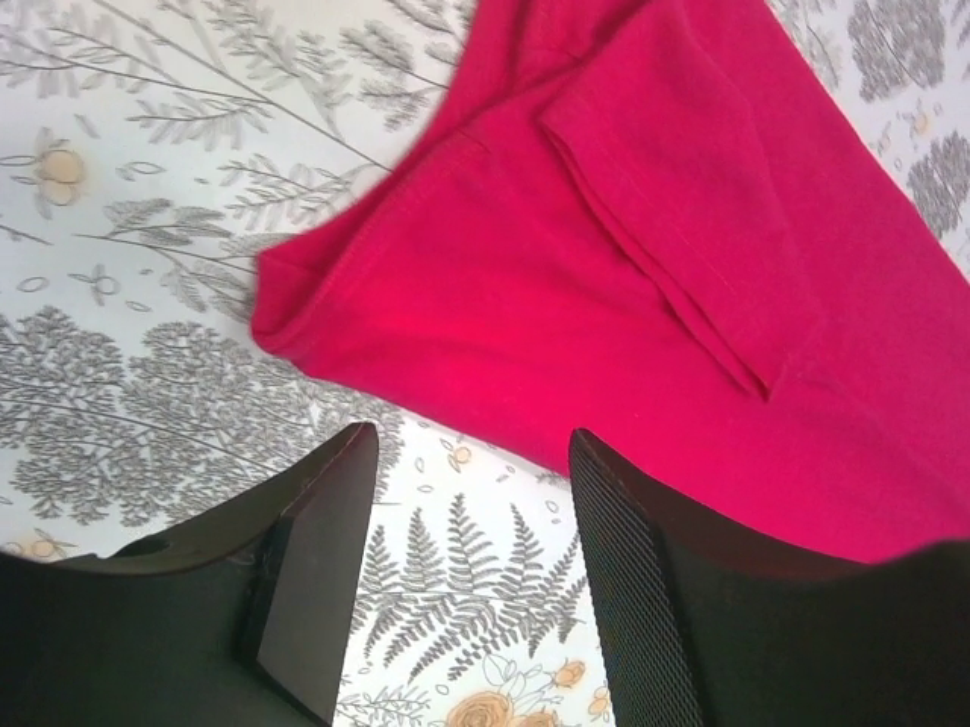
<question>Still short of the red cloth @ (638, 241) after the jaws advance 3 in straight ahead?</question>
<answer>Yes</answer>
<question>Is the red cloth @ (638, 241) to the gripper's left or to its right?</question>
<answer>Right</answer>
